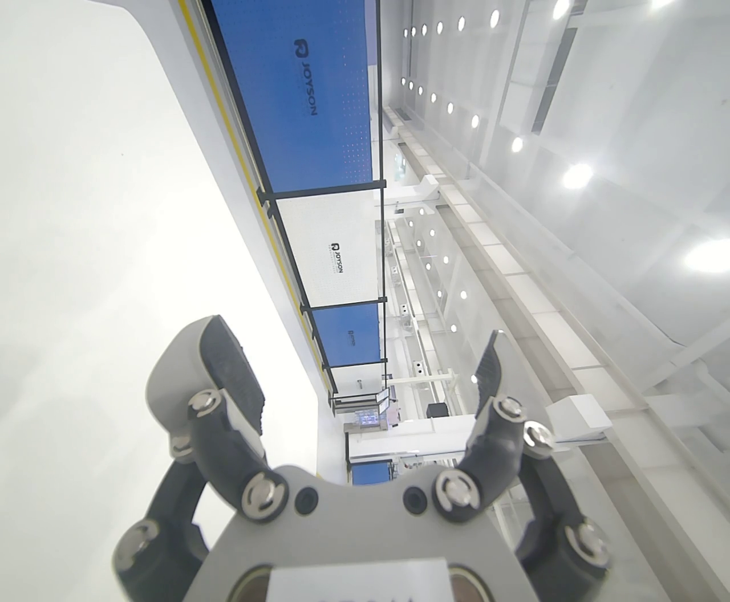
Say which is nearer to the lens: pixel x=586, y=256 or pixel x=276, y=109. Pixel x=276, y=109
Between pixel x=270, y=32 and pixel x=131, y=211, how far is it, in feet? About 7.0 ft
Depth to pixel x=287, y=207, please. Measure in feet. About 7.2 ft
